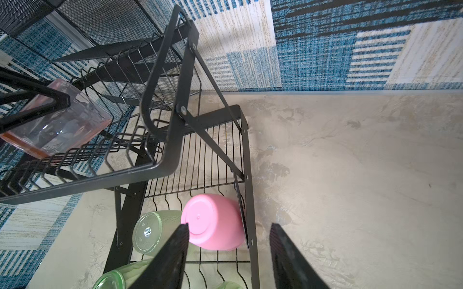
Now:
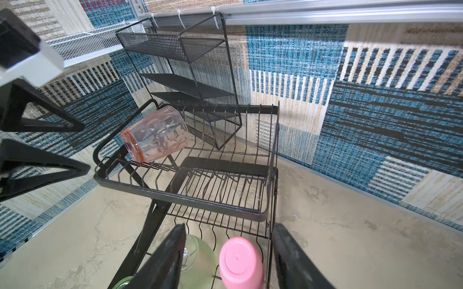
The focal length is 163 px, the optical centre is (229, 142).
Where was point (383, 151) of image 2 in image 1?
[351, 28]
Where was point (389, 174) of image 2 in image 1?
[365, 57]
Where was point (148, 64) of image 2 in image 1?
[66, 47]
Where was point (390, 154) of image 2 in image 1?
[360, 29]
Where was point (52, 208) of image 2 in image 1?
[50, 233]
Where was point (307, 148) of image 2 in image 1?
[270, 68]
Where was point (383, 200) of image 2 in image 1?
[366, 92]
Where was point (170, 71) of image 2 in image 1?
[93, 44]
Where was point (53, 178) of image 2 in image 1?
moved
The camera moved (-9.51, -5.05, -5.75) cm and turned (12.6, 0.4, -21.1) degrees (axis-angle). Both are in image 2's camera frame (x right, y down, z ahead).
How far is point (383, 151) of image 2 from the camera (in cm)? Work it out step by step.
Match in image 1: (351, 28)
Lens distortion: small, but non-square pixels can throw off triangulation
Depth by eye ≈ 36.3 cm
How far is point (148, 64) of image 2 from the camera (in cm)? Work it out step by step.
Match in image 1: (66, 47)
Lens distortion: small, but non-square pixels can throw off triangulation
Depth by eye ≈ 67.0 cm
